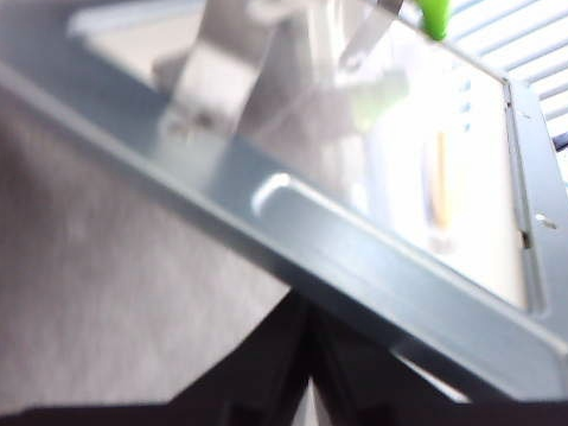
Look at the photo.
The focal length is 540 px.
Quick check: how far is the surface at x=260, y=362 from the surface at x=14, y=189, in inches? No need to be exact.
Straight line: 4 in.

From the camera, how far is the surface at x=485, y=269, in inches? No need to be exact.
Close to 6 in.

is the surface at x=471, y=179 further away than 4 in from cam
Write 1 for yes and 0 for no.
1

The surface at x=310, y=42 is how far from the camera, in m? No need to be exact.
Estimated at 0.26 m.

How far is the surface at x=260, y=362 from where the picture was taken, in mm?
About 92 mm.

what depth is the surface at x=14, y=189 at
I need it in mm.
I'd estimate 166 mm.

